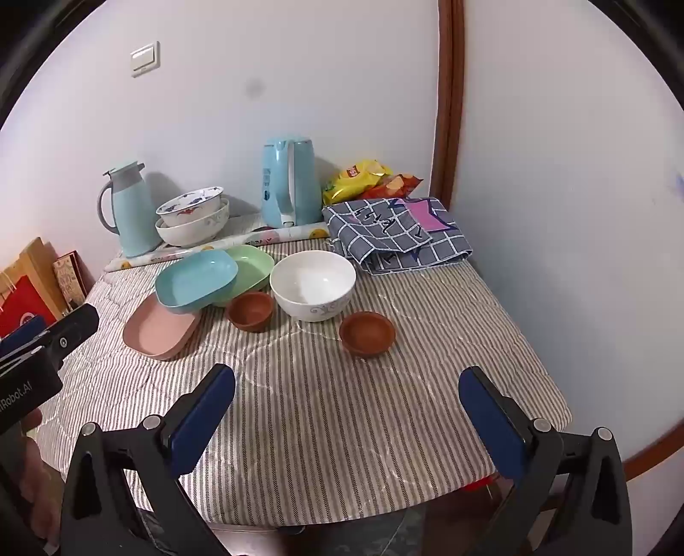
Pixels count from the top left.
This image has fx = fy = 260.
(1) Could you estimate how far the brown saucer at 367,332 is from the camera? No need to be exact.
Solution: 36 centimetres
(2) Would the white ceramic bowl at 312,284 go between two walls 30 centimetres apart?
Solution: Yes
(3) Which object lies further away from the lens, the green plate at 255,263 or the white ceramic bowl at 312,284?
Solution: The green plate
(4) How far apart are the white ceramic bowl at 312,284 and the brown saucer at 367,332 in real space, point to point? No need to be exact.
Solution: 12 centimetres
